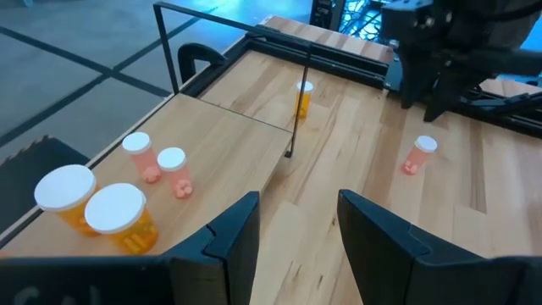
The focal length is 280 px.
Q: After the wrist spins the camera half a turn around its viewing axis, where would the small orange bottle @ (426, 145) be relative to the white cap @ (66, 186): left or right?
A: Left.
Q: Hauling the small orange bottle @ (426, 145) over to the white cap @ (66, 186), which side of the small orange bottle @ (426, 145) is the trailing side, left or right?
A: Right.
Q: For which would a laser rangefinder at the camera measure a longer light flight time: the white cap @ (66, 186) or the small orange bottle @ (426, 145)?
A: The small orange bottle.
